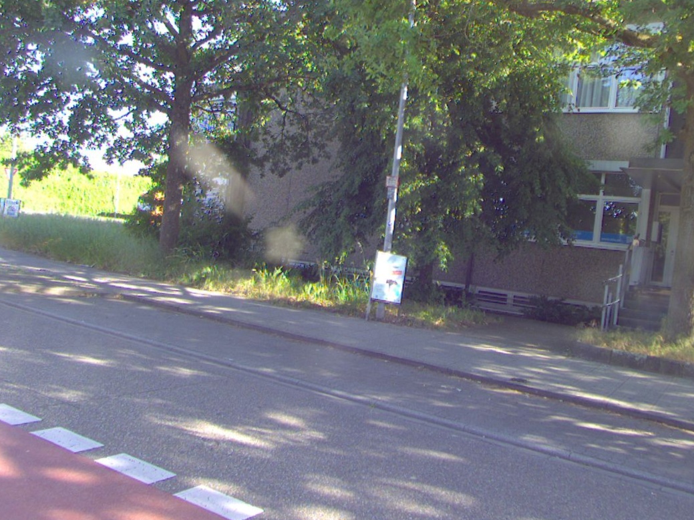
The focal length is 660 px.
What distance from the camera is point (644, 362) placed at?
32.0 feet

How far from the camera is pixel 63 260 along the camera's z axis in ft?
54.2

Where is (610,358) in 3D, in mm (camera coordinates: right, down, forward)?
(4037, 1450, 10003)

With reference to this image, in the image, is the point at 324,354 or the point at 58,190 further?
the point at 58,190

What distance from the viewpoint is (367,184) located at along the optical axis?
600 inches

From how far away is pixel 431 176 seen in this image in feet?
53.1

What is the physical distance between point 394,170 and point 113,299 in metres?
5.54

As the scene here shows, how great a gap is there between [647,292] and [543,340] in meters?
5.47

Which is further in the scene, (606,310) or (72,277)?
(606,310)

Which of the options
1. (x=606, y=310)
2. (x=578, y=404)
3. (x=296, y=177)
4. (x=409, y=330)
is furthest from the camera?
(x=296, y=177)

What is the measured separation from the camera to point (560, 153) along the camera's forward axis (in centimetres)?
1431

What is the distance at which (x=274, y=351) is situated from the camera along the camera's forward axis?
8.96 metres

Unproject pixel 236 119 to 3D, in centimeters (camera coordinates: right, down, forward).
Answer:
(-355, -433, 2117)

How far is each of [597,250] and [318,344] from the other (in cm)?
1183

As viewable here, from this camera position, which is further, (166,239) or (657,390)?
(166,239)

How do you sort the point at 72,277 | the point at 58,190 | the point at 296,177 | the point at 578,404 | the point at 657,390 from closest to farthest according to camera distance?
the point at 578,404
the point at 657,390
the point at 72,277
the point at 296,177
the point at 58,190

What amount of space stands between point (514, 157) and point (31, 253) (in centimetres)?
1293

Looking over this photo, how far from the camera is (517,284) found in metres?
19.9

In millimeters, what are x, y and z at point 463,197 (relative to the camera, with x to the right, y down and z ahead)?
(2435, -1246, 13697)

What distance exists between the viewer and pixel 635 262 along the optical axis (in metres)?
15.3

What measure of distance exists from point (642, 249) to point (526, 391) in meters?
8.78

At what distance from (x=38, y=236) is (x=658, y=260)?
677 inches

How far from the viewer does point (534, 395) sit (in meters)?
7.96
